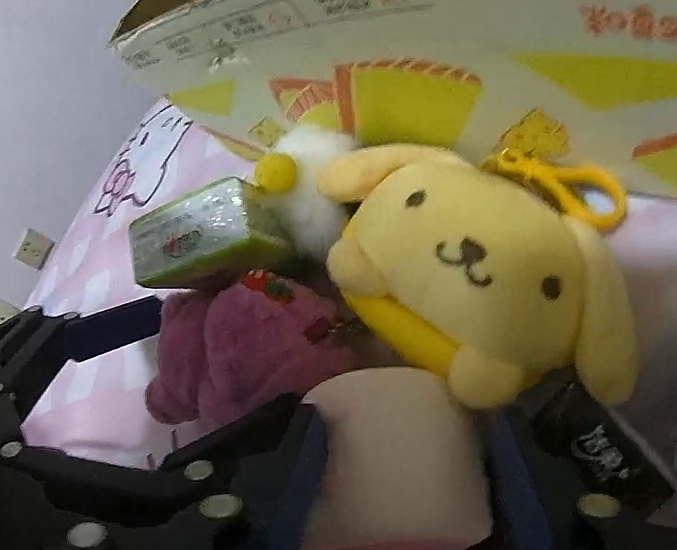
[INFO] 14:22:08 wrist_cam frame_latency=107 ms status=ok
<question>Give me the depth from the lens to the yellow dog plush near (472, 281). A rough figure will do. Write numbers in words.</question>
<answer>twelve centimetres</answer>
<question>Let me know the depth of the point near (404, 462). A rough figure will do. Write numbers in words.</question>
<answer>ten centimetres</answer>
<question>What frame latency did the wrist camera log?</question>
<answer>107 ms</answer>
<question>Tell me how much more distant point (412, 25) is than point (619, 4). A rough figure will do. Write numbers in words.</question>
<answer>four centimetres</answer>
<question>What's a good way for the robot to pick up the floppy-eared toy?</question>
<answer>Grip its soft body gently and lift slowly, taking care not to snag the clip or pull on the ears.</answer>
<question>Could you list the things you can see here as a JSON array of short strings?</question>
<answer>["yellow dog plush with a clip", "pinkish-purple plush", "white fluffy item with a yellow ball", "green and clear packet", "pale rounded object between the gripper jaws", "black item with white writing", "printed cardboard box", "patterned pink and white bedding", "wall socket", "black gripper"]</answer>
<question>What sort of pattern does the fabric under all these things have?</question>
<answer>Pink and white checks with a cartoon character</answer>
